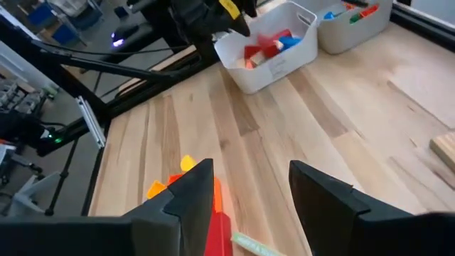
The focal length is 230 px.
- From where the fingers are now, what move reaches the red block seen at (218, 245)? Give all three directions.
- left 0.026 m, down 0.187 m, forward 0.128 m
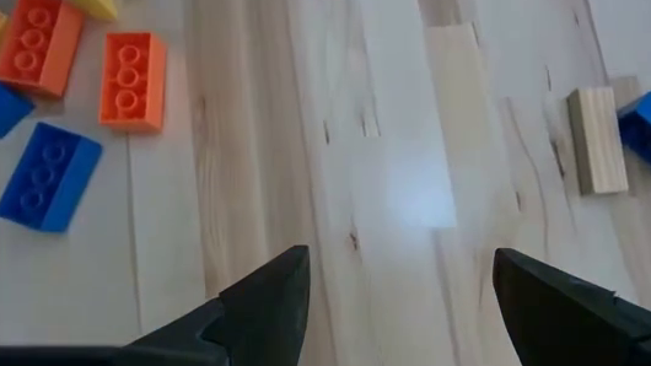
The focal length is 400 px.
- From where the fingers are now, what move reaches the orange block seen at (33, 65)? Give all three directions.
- left 0.230 m, up 0.045 m, forward 0.176 m
